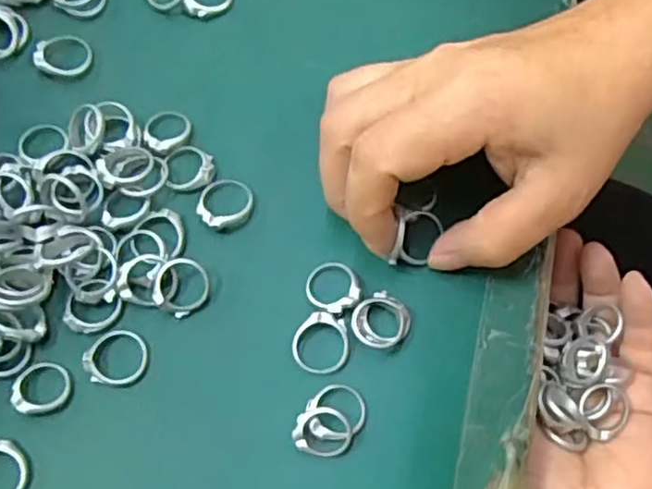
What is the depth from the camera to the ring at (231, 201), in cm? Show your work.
Edges: (196, 206), (255, 205)
Physical size across the view ≈ 2.3 cm
Size in pixels = √((255 − 196)² + (206 − 205)²) = 59 px
Focal length ≈ 690 px
Distance from the camera = focal length × physical size ÷ size in pixels = 690 × 2.3 ÷ 59 = 26.9 cm
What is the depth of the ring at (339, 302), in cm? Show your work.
Edges: (304, 288), (361, 289)
Physical size across the view ≈ 2.2 cm
Size in pixels = √((361 − 304)² + (289 − 288)²) = 57 px
Distance from the camera = focal length × physical size ÷ size in pixels = 690 × 2.2 ÷ 57 = 26.6 cm
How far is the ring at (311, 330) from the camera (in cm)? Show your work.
Edges: (320, 311), (320, 375)
Physical size across the view ≈ 2.4 cm
Size in pixels = 375 − 311 = 64 px
Distance from the camera = focal length × physical size ÷ size in pixels = 690 × 2.4 ÷ 64 = 25.9 cm
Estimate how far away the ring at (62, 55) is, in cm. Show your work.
Edges: (32, 57), (93, 57)
Physical size across the view ≈ 2.6 cm
Size in pixels = 93 − 32 = 61 px
Distance from the camera = focal length × physical size ÷ size in pixels = 690 × 2.6 ÷ 61 = 29.4 cm
